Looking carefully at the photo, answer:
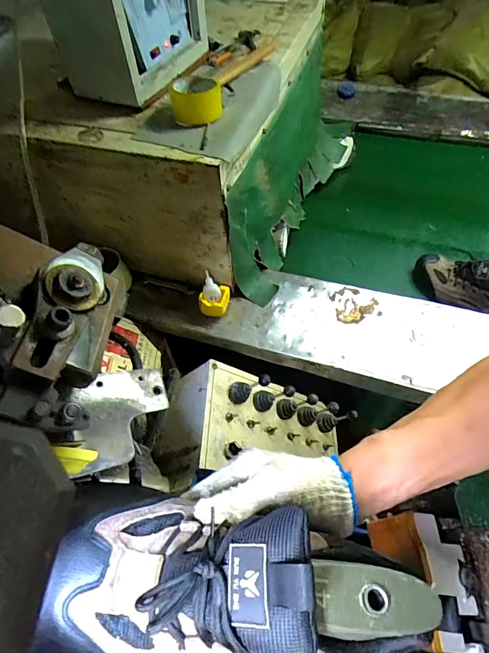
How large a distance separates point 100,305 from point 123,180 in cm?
49.3

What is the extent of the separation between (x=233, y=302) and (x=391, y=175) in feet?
2.456

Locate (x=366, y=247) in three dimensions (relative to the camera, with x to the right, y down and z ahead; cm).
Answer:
(33.8, -21.9, 103.2)

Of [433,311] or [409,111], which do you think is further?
[409,111]

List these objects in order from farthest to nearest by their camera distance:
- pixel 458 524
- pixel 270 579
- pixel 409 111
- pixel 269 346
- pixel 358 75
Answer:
1. pixel 358 75
2. pixel 409 111
3. pixel 269 346
4. pixel 458 524
5. pixel 270 579

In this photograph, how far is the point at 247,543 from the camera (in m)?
0.234

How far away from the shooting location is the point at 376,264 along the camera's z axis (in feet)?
3.378

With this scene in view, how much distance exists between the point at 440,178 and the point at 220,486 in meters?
1.229

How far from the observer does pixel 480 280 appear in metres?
0.836

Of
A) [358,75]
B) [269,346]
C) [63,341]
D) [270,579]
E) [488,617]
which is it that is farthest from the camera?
[358,75]

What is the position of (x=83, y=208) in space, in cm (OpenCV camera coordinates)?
(-35.6, -25.9, 82.2)

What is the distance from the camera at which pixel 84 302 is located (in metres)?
0.281

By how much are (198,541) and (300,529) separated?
3.29 inches

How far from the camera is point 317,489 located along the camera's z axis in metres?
0.300

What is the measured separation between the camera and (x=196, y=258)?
0.833 metres

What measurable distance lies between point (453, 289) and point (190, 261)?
0.624m

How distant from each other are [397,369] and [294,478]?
1.821 ft

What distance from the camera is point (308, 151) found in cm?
104.2

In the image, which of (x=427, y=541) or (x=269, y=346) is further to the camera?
(x=269, y=346)

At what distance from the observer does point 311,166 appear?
3.534ft

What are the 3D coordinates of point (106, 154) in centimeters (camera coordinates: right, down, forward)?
(-25.7, -32.0, 69.5)

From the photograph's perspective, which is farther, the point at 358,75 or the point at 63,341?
the point at 358,75

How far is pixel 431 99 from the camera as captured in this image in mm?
1347
